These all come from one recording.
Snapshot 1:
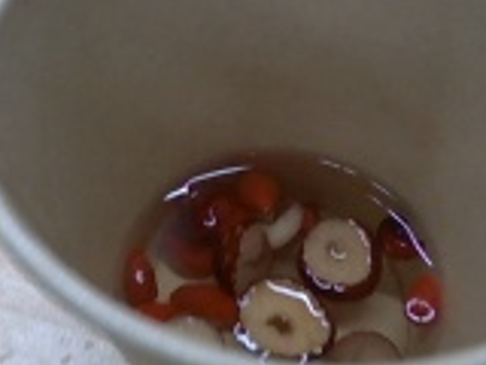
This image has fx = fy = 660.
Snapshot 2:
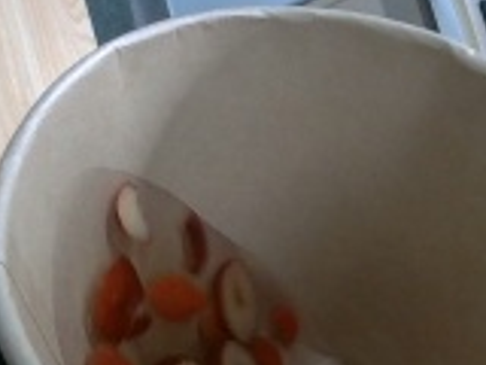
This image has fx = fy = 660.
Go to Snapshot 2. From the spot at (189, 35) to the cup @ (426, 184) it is 5 cm.
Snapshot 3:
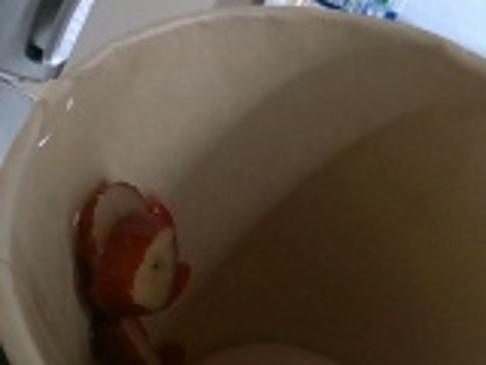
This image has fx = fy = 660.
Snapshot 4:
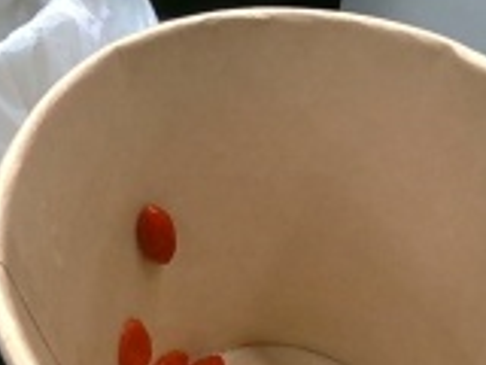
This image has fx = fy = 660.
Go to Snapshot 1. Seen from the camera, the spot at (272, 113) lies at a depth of 12 cm.
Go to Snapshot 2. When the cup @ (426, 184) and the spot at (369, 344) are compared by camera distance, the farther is the spot at (369, 344).
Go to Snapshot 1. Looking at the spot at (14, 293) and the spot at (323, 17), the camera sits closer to the spot at (323, 17).
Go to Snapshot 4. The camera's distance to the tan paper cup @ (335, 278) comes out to 15 cm.
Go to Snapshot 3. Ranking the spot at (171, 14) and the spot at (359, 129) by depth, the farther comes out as the spot at (171, 14).
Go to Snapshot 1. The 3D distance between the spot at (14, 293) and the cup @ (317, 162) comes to 7 cm.
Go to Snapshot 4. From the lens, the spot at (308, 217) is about 14 cm away.
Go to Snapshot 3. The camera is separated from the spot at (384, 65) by 10 cm.
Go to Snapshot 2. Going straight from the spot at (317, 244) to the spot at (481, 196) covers 5 cm.
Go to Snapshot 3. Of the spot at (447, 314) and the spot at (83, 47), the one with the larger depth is the spot at (83, 47).
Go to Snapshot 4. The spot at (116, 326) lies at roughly 12 cm from the camera.
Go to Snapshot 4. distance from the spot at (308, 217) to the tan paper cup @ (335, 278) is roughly 2 cm
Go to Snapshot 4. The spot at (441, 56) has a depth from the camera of 10 cm.
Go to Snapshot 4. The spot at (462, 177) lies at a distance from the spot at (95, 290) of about 6 cm.
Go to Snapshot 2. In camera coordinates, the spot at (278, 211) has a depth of 14 cm.
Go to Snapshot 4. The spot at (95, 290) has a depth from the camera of 11 cm.
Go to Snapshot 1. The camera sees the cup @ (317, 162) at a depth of 13 cm.
